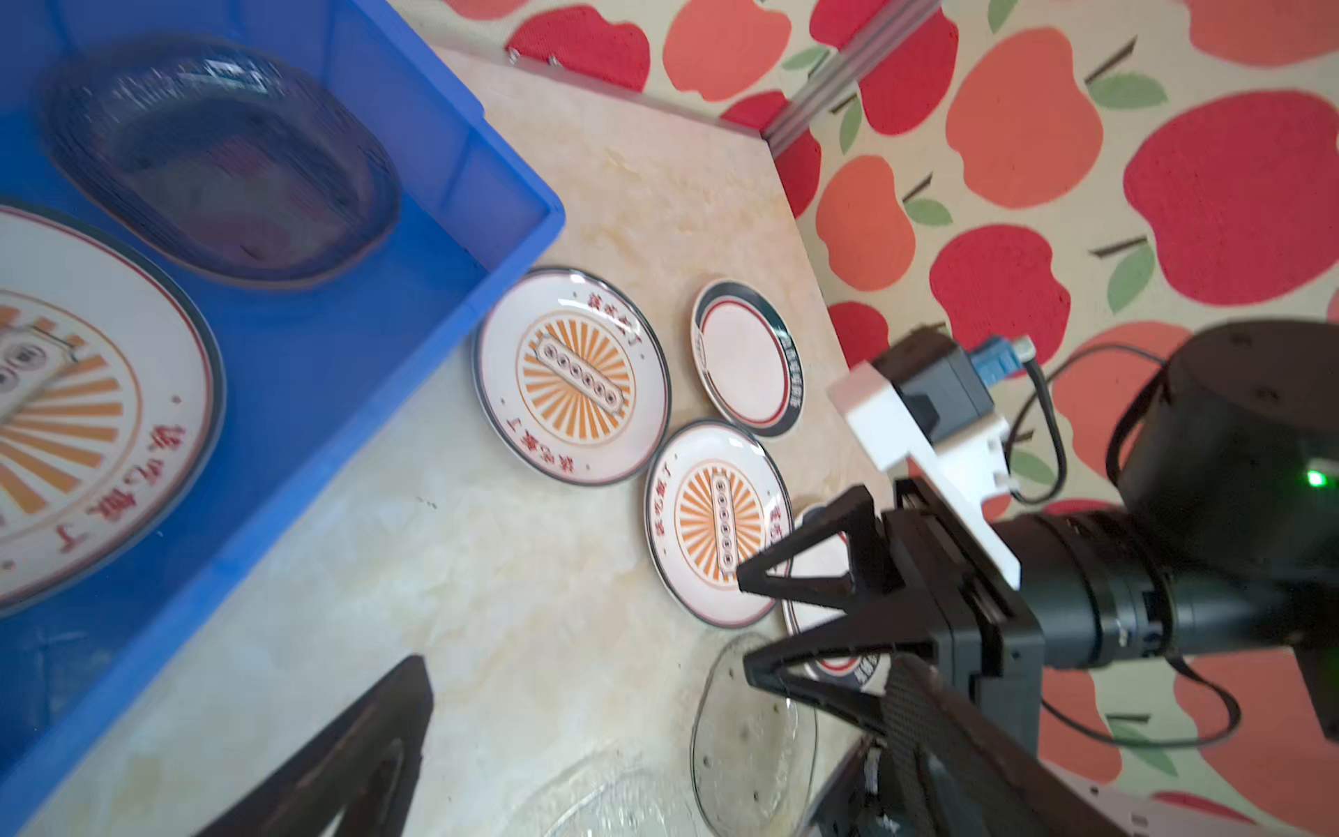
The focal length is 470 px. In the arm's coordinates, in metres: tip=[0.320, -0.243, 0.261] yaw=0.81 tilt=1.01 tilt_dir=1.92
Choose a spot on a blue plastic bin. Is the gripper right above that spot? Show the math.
Blue plastic bin: at (332, 350)
Spot straight below the gripper: (416, 641)
Gap right in the picture: about -0.078 m
Gap up in the picture: about 0.158 m
Picture right, in the arm's axes = (cos(yaw), sin(yaw)) = (cos(0.81), sin(0.81)) = (0.689, 0.724)
Picture up, in the arm's axes = (-sin(yaw), cos(yaw)) = (-0.724, 0.689)
Move = gap right * picture right + gap up * picture up = -0.078 * (0.689, 0.724) + 0.158 * (-0.724, 0.689) = (-0.168, 0.052) m
Target = tip + move = (0.320, -0.243) + (-0.168, 0.052) = (0.152, -0.191) m
Distance to move = sqrt((-0.168)^2 + 0.052^2) = 0.176 m
Lined up (within 0.02 m)? 0.176 >= 0.02, so no
